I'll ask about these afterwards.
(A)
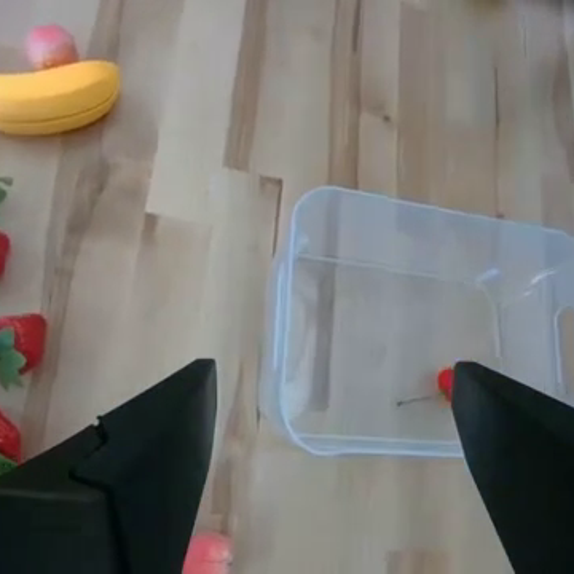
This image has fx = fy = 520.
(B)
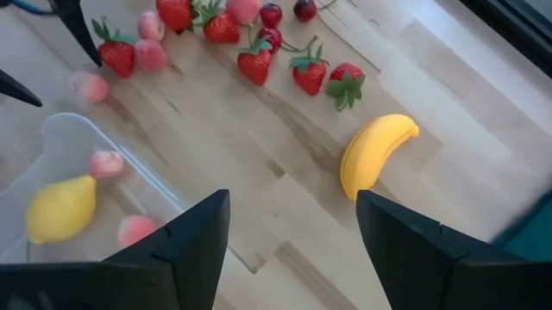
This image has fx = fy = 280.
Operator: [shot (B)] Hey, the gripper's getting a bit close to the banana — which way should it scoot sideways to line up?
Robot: right
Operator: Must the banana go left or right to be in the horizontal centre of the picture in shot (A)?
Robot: right
